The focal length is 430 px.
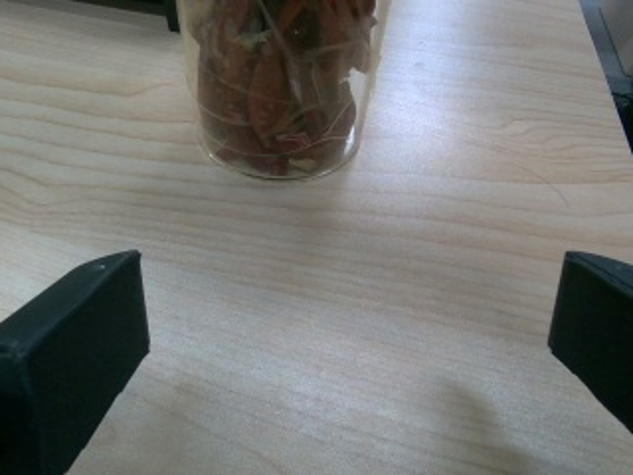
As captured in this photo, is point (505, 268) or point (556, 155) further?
point (556, 155)

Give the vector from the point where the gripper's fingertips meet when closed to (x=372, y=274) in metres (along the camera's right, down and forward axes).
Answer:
(0.010, 0.005, 0.021)

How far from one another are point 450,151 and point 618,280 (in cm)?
10.4

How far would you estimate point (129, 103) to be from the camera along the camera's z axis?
0.173 metres

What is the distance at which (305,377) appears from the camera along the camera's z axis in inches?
4.40

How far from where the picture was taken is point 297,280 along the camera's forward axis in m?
0.130

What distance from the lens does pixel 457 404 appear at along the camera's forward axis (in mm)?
111

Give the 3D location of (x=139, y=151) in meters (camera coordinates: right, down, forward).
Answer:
(-0.065, -0.032, 0.158)

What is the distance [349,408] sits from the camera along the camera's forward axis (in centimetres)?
10.8

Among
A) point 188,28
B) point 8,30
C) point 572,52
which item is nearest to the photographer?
point 188,28

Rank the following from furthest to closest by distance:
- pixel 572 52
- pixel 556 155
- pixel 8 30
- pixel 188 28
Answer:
pixel 572 52 > pixel 8 30 > pixel 556 155 > pixel 188 28

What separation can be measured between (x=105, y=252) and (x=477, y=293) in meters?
0.114

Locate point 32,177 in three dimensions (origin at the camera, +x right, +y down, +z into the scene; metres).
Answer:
(-0.098, -0.021, 0.146)

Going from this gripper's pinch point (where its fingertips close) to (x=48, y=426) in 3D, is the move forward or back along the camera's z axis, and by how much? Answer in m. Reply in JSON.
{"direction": "back", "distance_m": 0.056}

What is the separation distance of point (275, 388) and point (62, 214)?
0.293 ft

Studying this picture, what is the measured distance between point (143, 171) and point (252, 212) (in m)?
0.043

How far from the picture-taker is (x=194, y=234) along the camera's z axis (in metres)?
0.137

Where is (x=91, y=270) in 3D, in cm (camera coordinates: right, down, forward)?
(-3.9, 0.6, 7.3)

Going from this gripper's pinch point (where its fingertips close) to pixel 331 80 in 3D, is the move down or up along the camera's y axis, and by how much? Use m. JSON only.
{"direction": "up", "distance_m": 0.053}

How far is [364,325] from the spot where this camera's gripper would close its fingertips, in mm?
22

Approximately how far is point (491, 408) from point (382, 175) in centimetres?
8.6

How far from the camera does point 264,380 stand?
11.0 centimetres

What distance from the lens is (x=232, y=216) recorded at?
0.142 metres

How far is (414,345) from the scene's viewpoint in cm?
12.0

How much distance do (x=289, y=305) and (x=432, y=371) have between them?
0.043 meters

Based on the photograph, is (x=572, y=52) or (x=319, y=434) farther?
(x=572, y=52)

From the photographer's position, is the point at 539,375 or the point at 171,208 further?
the point at 171,208
